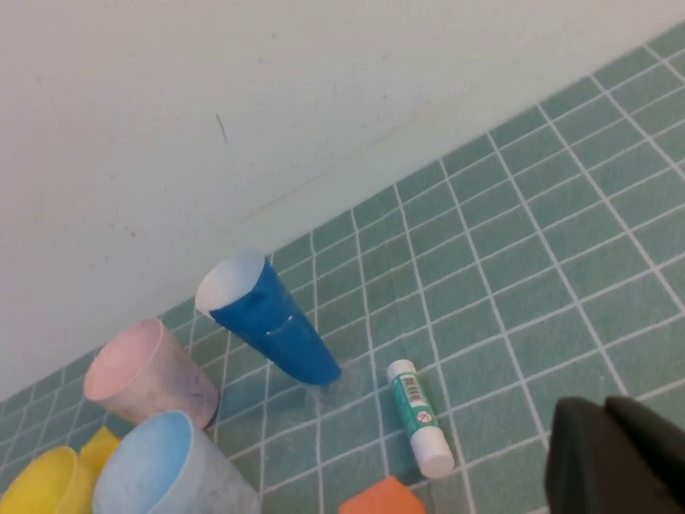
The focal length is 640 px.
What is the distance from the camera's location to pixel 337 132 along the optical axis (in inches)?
20.42

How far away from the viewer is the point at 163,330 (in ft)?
1.47

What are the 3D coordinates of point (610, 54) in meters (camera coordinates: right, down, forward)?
(0.211, -0.161, 0.497)

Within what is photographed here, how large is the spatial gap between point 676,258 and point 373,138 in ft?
0.82

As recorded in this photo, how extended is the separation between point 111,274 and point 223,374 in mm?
164

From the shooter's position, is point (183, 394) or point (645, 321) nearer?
point (645, 321)

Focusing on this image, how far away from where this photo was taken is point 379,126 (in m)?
0.52

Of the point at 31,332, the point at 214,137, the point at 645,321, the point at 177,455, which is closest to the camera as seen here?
the point at 645,321

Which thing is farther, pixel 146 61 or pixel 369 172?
pixel 369 172

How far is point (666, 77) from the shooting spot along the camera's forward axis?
17.88 inches

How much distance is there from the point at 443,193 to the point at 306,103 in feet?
0.42

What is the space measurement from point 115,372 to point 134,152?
0.569 ft

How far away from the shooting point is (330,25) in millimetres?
466

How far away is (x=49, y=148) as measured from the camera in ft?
1.66

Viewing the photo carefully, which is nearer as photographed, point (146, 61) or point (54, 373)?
point (146, 61)

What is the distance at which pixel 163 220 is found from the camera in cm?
55.5

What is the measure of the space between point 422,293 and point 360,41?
0.630 feet

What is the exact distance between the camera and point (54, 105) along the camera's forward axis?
484 millimetres

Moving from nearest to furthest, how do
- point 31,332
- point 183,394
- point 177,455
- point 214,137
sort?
point 177,455, point 183,394, point 214,137, point 31,332

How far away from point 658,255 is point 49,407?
20.72 inches

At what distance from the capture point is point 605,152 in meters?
0.44

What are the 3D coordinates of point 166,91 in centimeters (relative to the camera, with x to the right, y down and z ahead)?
(-12.5, -13.0, 48.5)

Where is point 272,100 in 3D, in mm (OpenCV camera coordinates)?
(-47, -127, 497)
